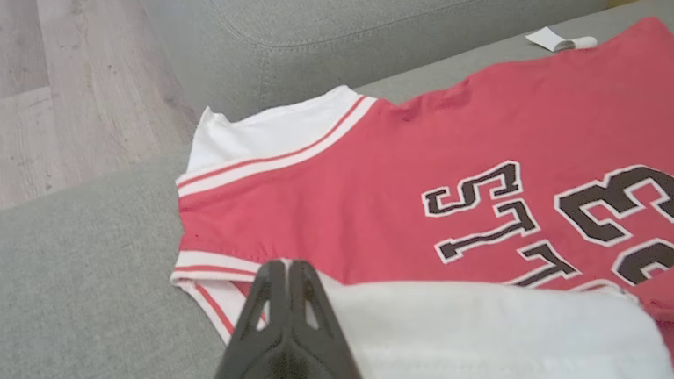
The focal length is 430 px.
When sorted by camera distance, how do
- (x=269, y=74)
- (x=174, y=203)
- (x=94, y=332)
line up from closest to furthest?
1. (x=94, y=332)
2. (x=174, y=203)
3. (x=269, y=74)

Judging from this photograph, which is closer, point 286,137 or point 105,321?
point 105,321

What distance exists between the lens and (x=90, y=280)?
225 millimetres

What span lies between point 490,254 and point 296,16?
358 millimetres

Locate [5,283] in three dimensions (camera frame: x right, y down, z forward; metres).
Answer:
(-0.191, 0.053, 0.220)

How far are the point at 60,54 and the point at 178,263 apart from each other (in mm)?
1062

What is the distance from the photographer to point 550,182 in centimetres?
28.0

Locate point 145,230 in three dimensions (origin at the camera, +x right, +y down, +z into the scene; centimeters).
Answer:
(-11.7, 2.4, 25.0)

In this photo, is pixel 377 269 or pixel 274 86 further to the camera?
pixel 274 86

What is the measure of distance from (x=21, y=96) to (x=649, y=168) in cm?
111.7

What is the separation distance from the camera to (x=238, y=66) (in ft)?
1.61

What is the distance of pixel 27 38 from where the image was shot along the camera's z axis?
3.487 feet

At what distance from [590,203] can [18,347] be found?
1.078 feet

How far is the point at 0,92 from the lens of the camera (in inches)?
36.15

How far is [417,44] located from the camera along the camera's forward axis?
1.739 feet

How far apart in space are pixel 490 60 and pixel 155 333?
1.180ft

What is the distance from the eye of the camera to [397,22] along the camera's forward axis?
1.681ft

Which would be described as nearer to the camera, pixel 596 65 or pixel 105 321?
pixel 105 321

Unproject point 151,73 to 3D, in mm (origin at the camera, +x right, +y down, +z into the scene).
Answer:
(-433, -273, 990)

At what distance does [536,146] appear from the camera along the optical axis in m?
0.31

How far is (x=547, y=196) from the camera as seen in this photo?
272mm

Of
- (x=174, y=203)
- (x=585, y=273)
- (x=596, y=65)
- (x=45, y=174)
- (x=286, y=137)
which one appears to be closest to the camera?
(x=585, y=273)

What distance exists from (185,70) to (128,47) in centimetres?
53.1
